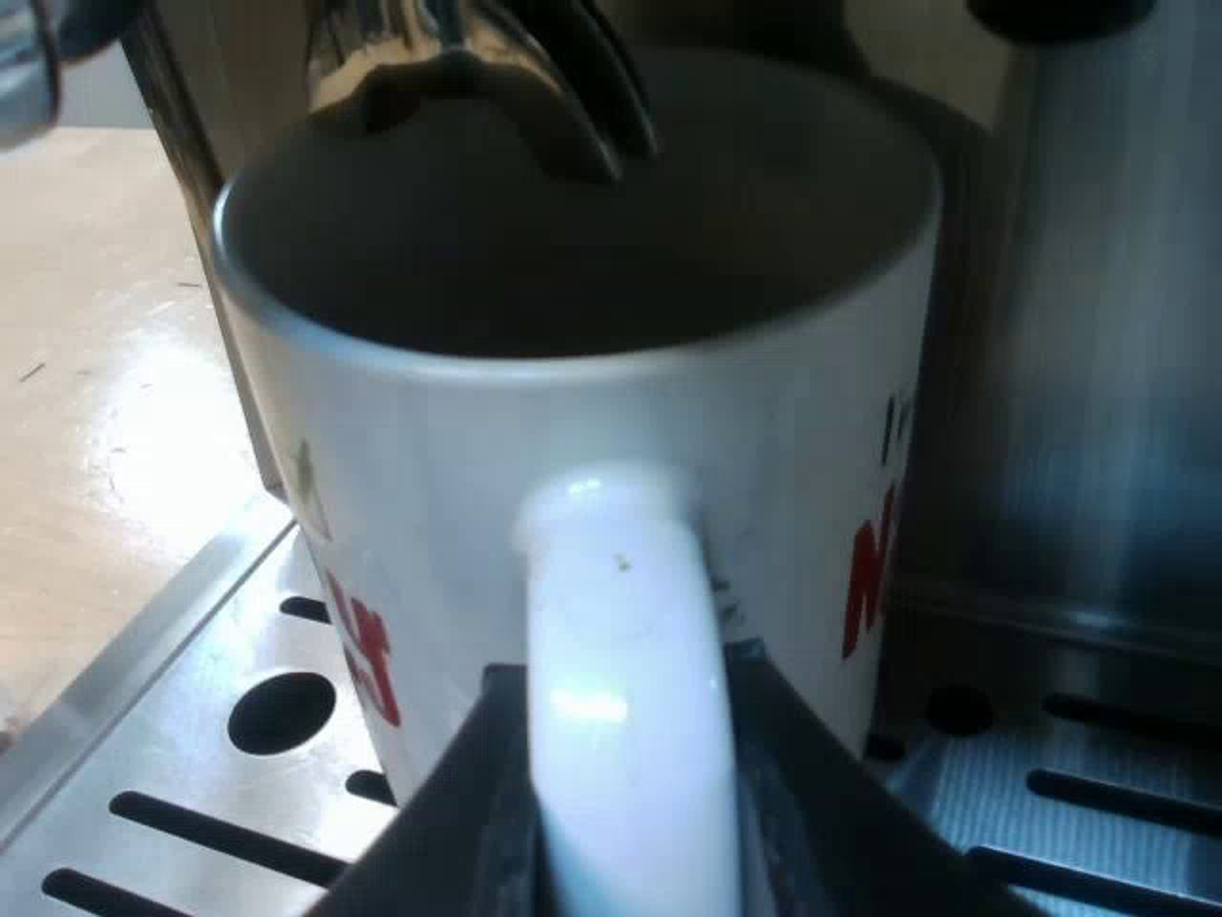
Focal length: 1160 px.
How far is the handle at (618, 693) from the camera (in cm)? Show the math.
True size ≈ 1.6 cm
Edges: (529, 699), (724, 687)
Size in pixels = sqrt((724 - 529)^2 + (699 - 687)^2) = 195 px
Depth = focal length * true size / size in pixels = 1160 * 1.6 / 195 = 9.5 cm
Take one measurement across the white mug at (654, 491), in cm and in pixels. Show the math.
True size ≈ 7.4 cm
Edges: (315, 561), (906, 439)
Size in pixels = sqrt((906 - 315)^2 + (561 - 439)^2) = 603 px
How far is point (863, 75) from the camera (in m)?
0.152
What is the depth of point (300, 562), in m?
0.236
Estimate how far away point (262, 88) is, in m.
0.191
